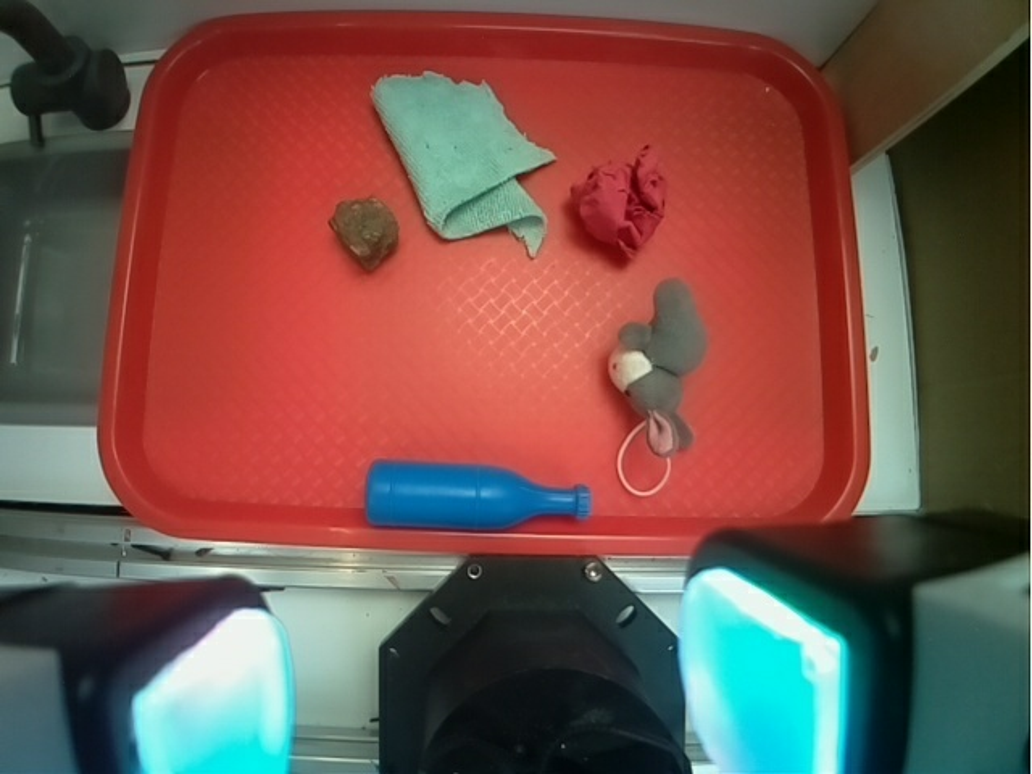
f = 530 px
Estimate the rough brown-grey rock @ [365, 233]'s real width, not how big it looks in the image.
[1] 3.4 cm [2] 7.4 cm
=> [1]
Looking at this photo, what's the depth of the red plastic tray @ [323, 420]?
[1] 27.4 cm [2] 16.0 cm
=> [1]
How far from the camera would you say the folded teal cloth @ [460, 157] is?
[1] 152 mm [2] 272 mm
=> [2]
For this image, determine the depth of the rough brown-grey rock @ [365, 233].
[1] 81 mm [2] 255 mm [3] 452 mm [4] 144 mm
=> [2]
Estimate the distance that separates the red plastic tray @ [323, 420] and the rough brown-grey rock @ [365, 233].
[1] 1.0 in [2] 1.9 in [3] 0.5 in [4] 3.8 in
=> [4]
